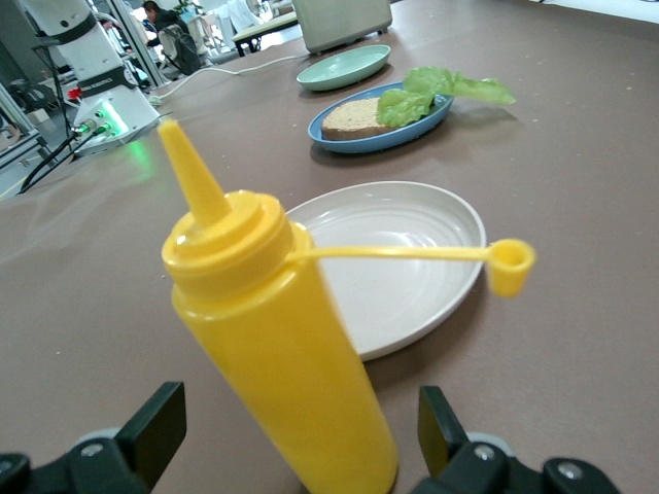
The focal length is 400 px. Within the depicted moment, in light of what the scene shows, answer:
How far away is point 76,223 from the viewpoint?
0.605m

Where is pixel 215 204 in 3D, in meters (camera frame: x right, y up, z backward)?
(-0.031, 0.012, -0.108)

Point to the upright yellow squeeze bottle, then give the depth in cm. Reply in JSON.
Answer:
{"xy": [278, 340], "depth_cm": 11.2}

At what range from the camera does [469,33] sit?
813mm

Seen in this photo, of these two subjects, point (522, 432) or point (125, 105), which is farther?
point (125, 105)

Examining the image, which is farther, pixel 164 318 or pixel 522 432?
pixel 164 318

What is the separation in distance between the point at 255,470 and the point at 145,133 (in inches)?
37.54

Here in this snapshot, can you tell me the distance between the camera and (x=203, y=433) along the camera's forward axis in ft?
0.796

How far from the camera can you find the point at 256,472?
0.213 m

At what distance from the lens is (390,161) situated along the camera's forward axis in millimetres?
460

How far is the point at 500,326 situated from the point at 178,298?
7.75 inches

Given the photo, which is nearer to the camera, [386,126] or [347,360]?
[347,360]

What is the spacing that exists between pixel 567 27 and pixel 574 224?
0.554m

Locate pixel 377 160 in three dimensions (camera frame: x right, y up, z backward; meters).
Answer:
(0.054, 0.105, -0.474)

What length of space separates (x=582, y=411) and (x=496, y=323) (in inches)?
2.55

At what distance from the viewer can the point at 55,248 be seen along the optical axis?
554mm

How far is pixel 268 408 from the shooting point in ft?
0.426

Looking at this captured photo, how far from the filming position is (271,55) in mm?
1347
